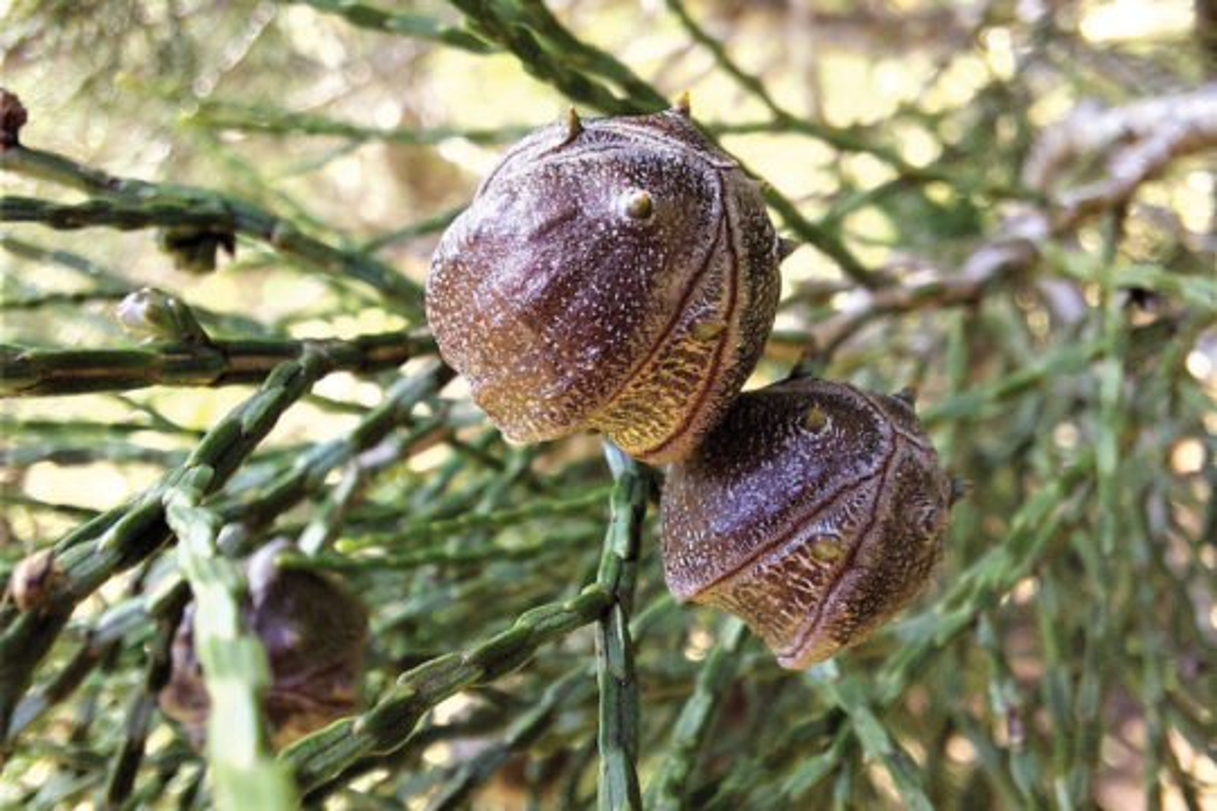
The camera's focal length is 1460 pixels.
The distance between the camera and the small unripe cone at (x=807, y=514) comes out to 56 millimetres.
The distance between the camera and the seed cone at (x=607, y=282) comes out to 52 millimetres.
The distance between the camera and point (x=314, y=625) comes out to 69 millimetres.
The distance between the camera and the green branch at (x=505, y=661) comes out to 56 millimetres.
